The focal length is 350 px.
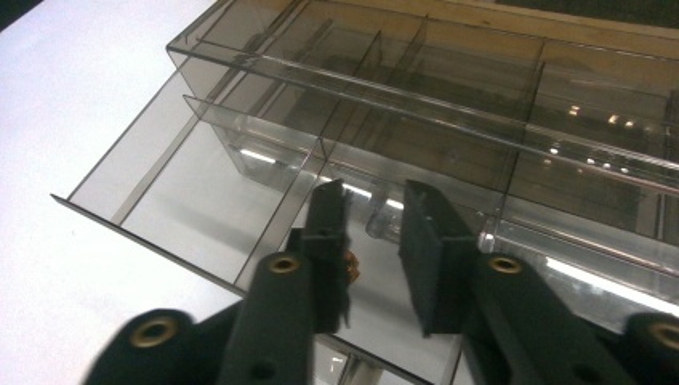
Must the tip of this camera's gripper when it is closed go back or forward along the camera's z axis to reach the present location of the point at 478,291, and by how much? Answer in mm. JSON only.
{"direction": "back", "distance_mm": 45}

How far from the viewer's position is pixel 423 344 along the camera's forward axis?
0.583 feet

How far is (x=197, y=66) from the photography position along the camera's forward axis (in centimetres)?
15.7

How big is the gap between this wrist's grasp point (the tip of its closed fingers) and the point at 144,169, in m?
0.107

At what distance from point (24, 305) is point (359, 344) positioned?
0.206m

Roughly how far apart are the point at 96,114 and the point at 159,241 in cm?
15.2

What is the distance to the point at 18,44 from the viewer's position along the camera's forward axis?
370mm

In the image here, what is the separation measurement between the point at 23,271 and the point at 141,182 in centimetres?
14.6

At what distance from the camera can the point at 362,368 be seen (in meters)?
0.094

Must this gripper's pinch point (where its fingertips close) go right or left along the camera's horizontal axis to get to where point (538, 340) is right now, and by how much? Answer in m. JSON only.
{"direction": "right", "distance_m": 0.021}

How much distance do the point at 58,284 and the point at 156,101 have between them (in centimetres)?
15.3

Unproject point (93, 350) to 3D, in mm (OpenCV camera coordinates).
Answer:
(-138, 89, 194)

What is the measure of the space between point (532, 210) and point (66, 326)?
0.252 m

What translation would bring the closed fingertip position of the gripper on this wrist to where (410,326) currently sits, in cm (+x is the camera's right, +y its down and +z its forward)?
(2.9, 6.4, 7.0)

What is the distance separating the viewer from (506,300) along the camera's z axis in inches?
2.37

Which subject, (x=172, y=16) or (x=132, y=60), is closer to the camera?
(x=132, y=60)

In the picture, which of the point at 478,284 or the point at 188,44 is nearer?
the point at 478,284

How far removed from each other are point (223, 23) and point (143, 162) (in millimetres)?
76

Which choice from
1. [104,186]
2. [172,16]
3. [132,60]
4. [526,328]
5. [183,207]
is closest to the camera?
[526,328]

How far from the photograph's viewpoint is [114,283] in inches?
8.41

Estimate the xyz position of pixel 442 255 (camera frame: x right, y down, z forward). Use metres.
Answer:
(0.021, 0.013, 0.072)

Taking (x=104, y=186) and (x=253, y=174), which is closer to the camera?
(x=104, y=186)

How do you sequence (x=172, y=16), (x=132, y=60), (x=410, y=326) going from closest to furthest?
(x=410, y=326) → (x=132, y=60) → (x=172, y=16)

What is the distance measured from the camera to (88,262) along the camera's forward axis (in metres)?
0.223

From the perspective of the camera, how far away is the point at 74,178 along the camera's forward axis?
0.858ft

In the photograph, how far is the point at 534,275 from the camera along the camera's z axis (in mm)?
67

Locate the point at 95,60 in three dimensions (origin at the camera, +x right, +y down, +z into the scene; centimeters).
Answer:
(-24.0, -13.0, 34.0)
